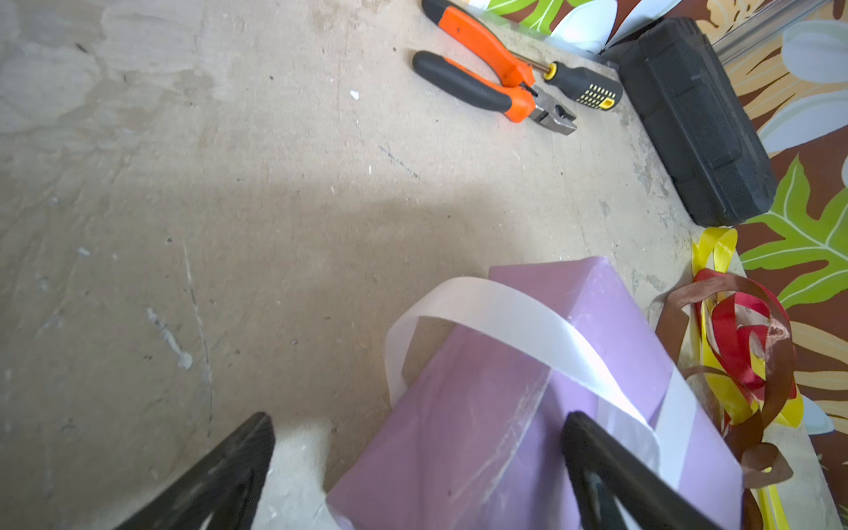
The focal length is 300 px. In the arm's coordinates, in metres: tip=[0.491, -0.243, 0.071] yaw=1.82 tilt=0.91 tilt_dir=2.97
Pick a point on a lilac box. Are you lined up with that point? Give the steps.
Lilac box: at (596, 303)
Going straight down, the gripper lands at: (368, 411)
Gap right in the image: about 0.066 m
Gap up in the image: about 0.041 m
Image right, in the arm's axes = (cos(yaw), sin(yaw)) = (cos(1.82), sin(1.82)) = (-0.247, 0.969)
Image up, in the arm's axes = (-sin(yaw), cos(yaw)) = (-0.969, -0.247)
Move = gap right * image right + gap up * image up = 0.066 * (-0.247, 0.969) + 0.041 * (-0.969, -0.247) = (-0.056, 0.054) m
Target = tip + move = (0.491, -0.243) + (-0.056, 0.054) = (0.435, -0.189) m
Distance to move = sqrt((-0.056)^2 + 0.054^2) = 0.078 m
Lined up (within 0.02 m)? 0.078 >= 0.02, so no
